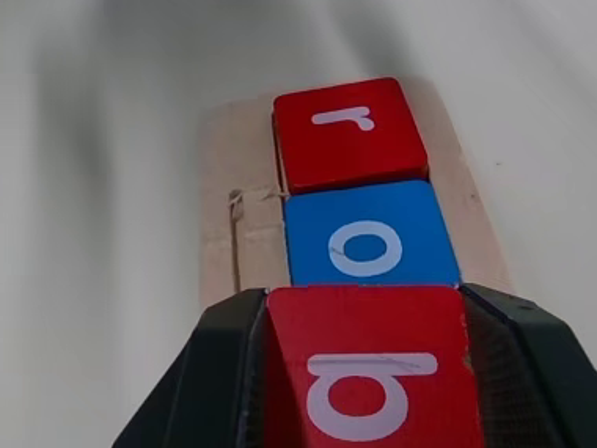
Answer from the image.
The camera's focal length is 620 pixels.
Now find how far the spot at pixel (x=245, y=95) is from the spot at pixel (x=115, y=123).
[A] 10 centimeters [B] 6 centimeters [C] 4 centimeters
-> C
Where along the depth axis is the spot at pixel (x=14, y=250), counting from the camera?
[A] 29 centimeters [B] 15 centimeters
-> B
quick check: the spot at pixel (x=107, y=65) or the spot at pixel (x=123, y=442) closer to cam?
[A] the spot at pixel (x=107, y=65) [B] the spot at pixel (x=123, y=442)
-> B
How much distance separates the camera from the spot at pixel (x=531, y=238)?
[A] 13 centimeters [B] 4 centimeters [C] 7 centimeters
-> A
